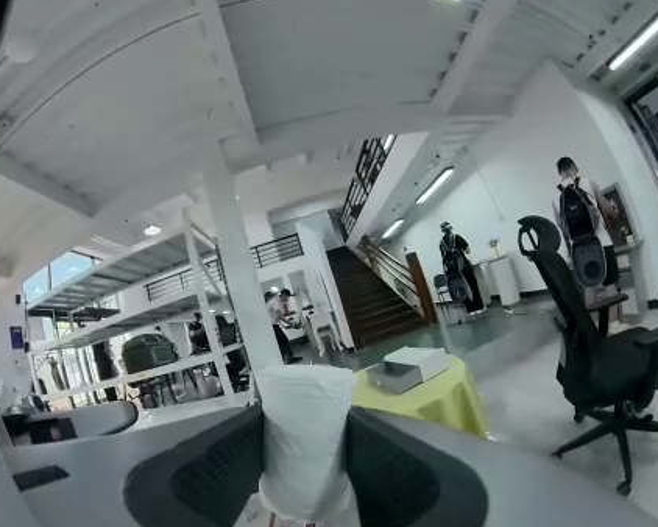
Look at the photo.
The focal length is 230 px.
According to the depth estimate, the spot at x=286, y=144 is 2.18 metres from the camera.
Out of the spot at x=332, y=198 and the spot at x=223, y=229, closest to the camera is the spot at x=223, y=229.
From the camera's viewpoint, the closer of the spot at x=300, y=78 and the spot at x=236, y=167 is the spot at x=300, y=78.
